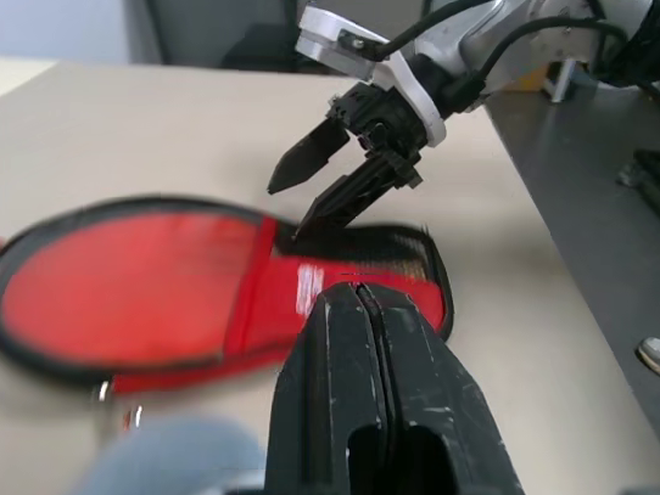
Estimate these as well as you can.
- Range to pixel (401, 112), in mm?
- 294 mm
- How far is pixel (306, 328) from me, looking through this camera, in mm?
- 81 mm
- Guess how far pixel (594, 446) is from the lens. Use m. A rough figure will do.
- 0.23 m
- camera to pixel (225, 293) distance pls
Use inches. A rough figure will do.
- 11 in
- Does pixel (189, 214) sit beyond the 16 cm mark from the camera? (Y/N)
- Y
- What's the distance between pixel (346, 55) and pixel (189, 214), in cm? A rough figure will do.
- 16 cm
